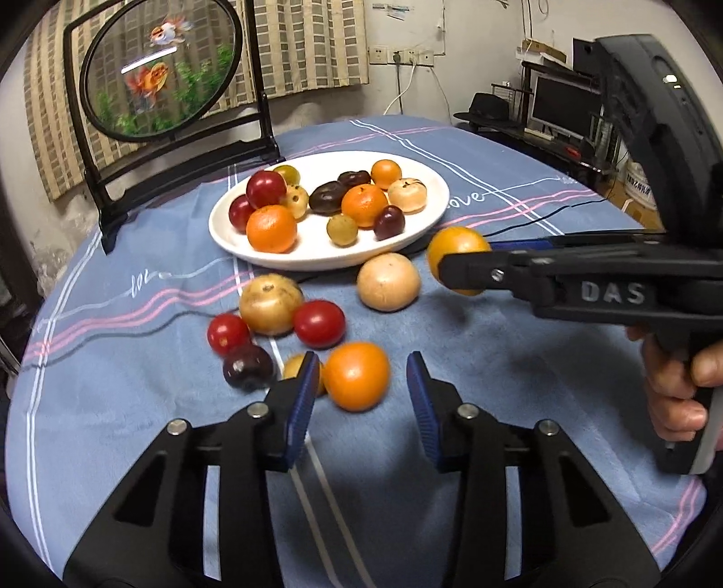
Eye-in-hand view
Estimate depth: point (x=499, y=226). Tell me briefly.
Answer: Point (x=499, y=226) lies at roughly 26.2 cm from the camera.
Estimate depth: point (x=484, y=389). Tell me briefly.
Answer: Point (x=484, y=389) lies at roughly 14.6 cm from the camera.
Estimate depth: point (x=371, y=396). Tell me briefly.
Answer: Point (x=371, y=396) lies at roughly 13.2 cm from the camera.
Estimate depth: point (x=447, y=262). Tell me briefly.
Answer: Point (x=447, y=262) lies at roughly 13.4 cm from the camera.
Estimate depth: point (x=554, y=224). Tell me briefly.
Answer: Point (x=554, y=224) lies at roughly 26.0 cm from the camera.
